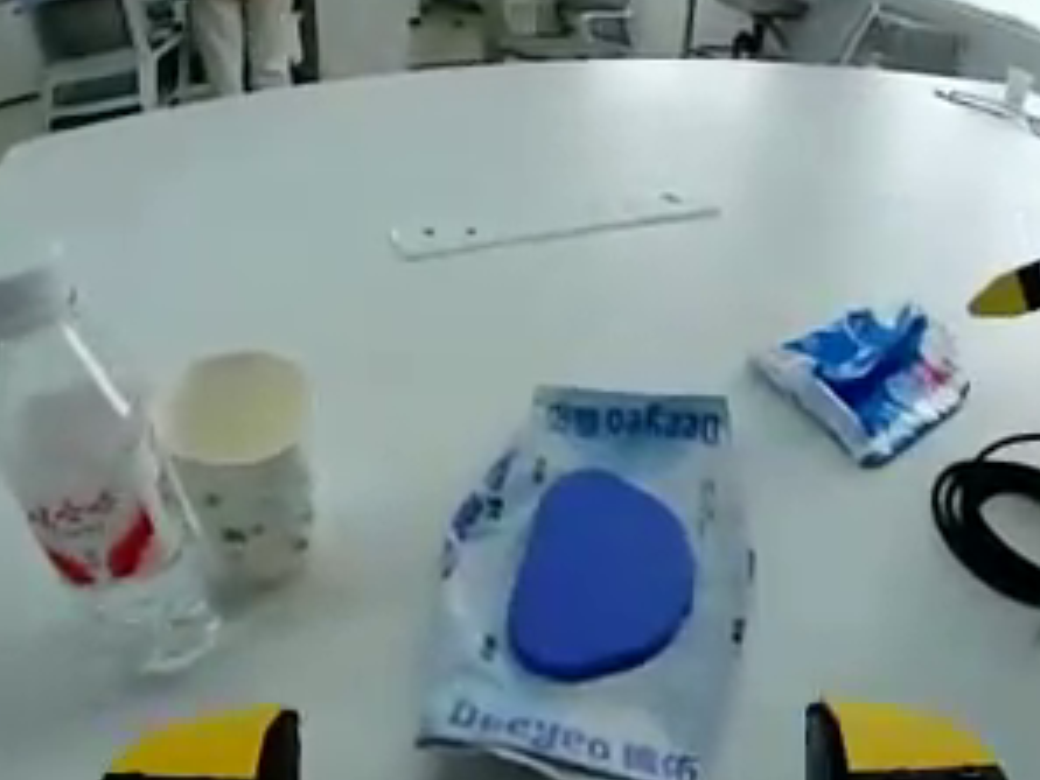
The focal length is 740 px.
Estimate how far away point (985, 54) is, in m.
2.14
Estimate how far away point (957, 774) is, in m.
0.08
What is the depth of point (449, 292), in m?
0.50
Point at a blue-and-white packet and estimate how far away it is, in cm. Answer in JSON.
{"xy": [639, 729], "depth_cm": 24.4}
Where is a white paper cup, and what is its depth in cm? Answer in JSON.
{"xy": [239, 410], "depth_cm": 27.7}
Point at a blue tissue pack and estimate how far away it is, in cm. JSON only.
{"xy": [877, 379], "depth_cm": 41.7}
